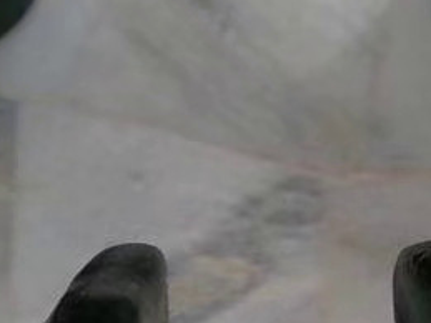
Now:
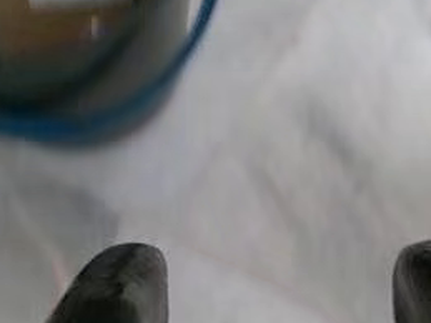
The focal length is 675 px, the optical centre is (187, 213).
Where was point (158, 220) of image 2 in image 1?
[53, 97]
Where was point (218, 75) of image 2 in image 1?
out of view
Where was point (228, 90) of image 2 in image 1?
out of view
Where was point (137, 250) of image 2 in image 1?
on the gripper
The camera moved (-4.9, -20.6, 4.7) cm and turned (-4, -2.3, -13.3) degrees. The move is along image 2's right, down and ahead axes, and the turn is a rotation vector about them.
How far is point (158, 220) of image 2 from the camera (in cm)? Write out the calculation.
Same point in image 1: (53, 97)
Lens distortion: small
Without the rotation = (53, 97) rotated by (4, 2.3, 13.3) degrees = (115, 24)
Shift in y = 24 - 220 = -196 px
Pixels from centre = 24 - 213 = -189 px
Depth = (focal length * move down - pixels from centre * move ahead) / shift = (675 * (-20.6) - (-189) * 4.7) / (-196) = (-13905 - (-888.3)) / (-196) = -13016.7 / (-196) = 66.4 cm
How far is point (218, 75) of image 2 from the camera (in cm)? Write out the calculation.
Same point in image 1: out of view, so can't triangulate
Depth ≈ 67.6 cm
